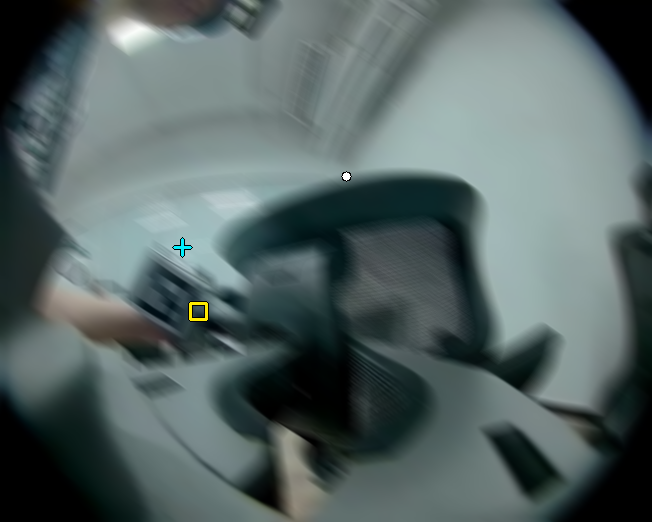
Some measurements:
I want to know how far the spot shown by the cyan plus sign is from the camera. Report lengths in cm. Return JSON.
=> {"result_cm": 131}
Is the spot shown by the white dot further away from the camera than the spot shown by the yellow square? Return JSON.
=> {"result": true}
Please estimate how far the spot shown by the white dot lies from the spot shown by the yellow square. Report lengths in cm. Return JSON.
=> {"result_cm": 229}
